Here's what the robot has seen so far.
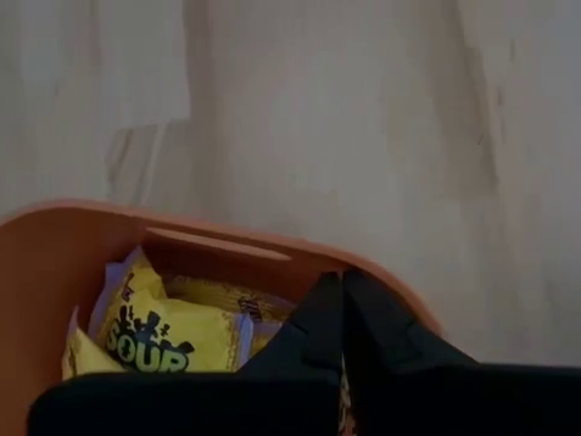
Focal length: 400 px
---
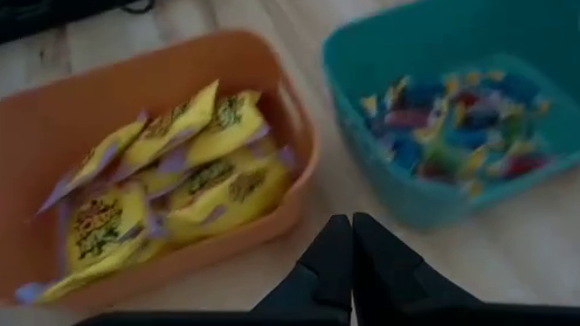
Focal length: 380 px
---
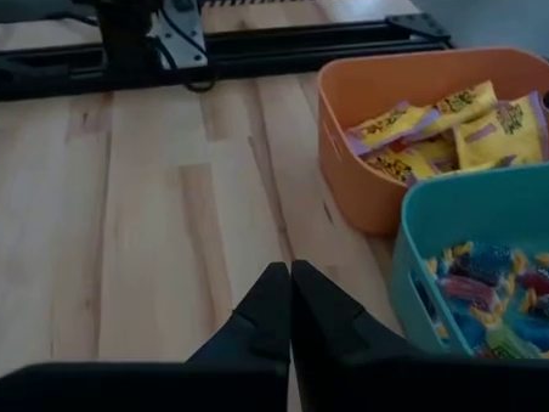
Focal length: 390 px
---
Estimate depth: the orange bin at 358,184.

0.279 m.

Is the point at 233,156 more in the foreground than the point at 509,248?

No.

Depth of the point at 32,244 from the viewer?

0.296 m.

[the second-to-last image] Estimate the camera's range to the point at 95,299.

0.228 m.

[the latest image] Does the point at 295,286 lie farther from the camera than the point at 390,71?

No.

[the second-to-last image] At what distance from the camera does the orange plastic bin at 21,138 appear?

0.258 m.

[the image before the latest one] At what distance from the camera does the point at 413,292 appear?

0.061 m.

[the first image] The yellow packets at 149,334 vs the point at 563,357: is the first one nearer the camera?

Yes.

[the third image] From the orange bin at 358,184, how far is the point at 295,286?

0.201 m.

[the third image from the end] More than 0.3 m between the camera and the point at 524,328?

No.

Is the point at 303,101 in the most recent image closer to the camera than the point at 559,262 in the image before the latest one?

No.

